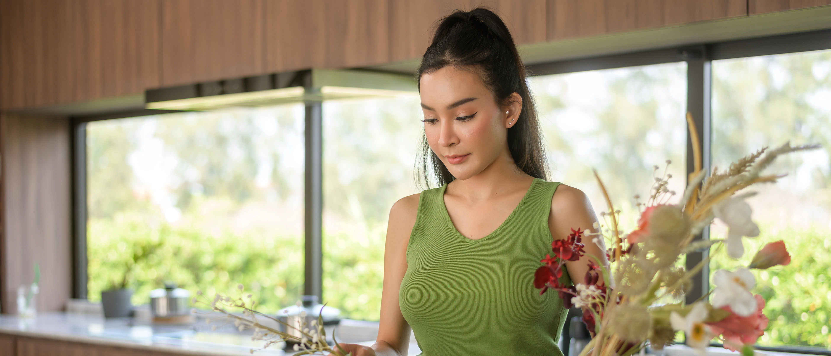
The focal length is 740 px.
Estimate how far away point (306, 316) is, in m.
2.602
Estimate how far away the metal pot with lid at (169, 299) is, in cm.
323.8
